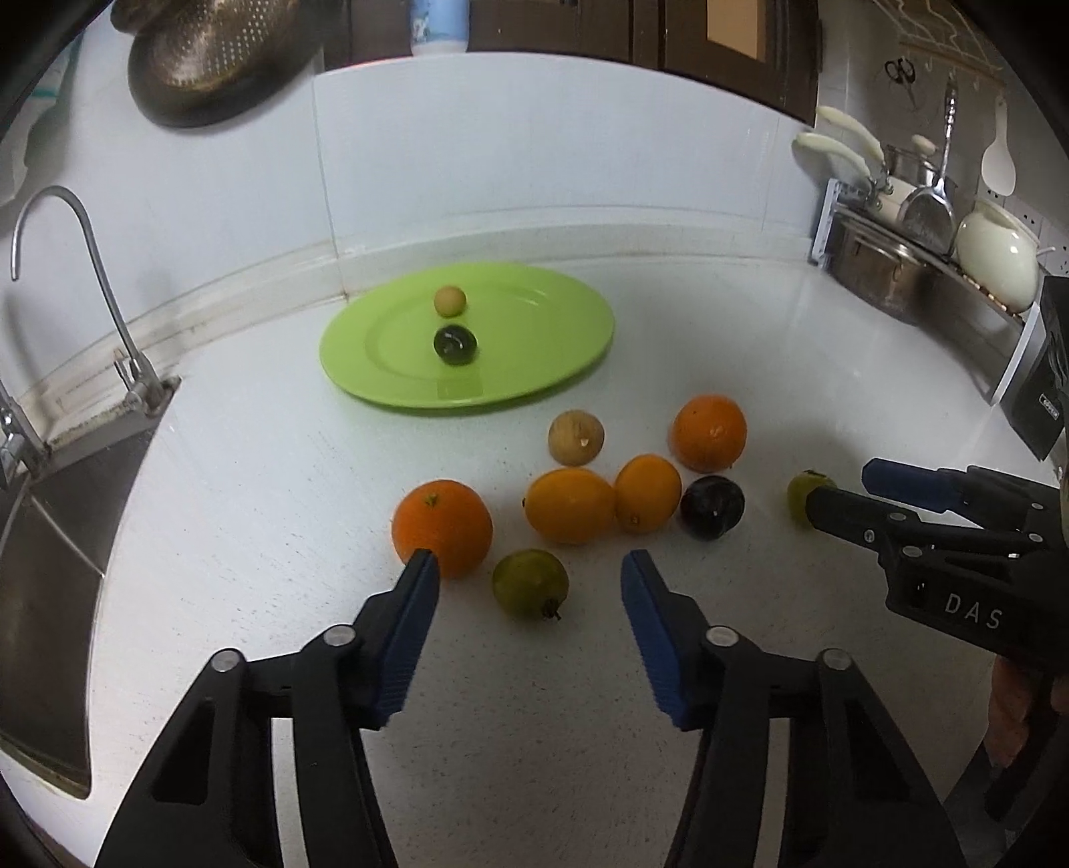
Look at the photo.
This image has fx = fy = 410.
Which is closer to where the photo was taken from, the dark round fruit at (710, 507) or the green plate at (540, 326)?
The dark round fruit.

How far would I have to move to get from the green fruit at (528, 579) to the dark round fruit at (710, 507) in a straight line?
8.4 cm.

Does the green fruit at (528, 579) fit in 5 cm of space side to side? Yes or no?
Yes.

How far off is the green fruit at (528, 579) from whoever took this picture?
14.1 cm.

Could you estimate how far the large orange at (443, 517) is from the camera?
15.0 cm.

